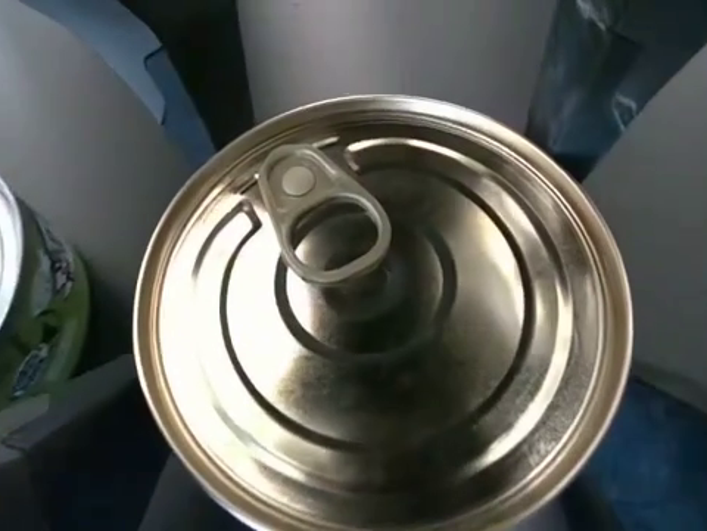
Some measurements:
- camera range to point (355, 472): 3 inches.
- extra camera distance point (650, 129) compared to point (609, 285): 3 inches.
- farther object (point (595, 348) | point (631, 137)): Point (631, 137).
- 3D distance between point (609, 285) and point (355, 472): 2 inches.
